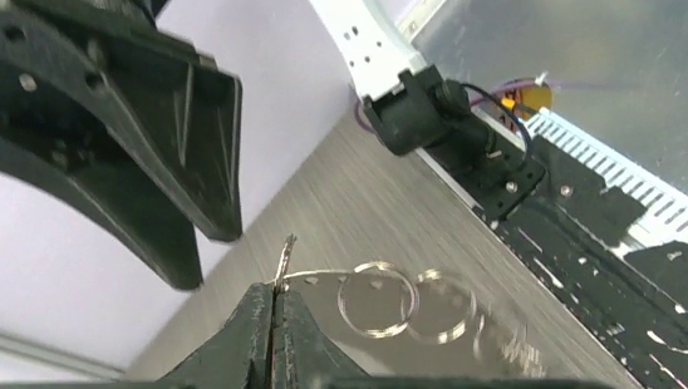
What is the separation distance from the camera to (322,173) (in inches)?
33.22

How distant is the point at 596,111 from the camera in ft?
1.859

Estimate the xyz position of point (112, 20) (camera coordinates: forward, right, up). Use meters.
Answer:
(0.217, -0.095, 0.071)

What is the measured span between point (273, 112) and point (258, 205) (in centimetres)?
16.9

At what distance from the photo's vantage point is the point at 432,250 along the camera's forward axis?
2.051ft

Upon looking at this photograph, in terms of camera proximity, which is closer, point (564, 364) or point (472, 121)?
point (564, 364)

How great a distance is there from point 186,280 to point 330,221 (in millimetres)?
549

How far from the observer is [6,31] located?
0.637 feet

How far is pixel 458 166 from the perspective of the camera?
62.3 cm

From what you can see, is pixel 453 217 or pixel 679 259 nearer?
pixel 679 259

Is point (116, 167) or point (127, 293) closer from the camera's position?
point (116, 167)

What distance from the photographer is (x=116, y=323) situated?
961 mm

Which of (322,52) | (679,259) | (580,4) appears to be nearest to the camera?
(679,259)

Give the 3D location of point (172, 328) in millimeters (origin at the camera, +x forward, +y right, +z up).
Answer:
(950, -314, -244)

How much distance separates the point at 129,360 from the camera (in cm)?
101.6

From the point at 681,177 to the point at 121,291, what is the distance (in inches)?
32.81

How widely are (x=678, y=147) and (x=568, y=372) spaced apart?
21.2cm

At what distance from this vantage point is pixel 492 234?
1.903 ft

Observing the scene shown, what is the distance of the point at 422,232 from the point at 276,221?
30.1cm

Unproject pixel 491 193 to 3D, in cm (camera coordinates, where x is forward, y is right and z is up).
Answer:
(59.7, 15.4, -0.1)

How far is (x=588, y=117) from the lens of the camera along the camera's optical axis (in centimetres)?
56.9

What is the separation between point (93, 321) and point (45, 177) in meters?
0.821

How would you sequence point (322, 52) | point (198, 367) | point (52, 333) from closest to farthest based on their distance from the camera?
point (198, 367)
point (322, 52)
point (52, 333)
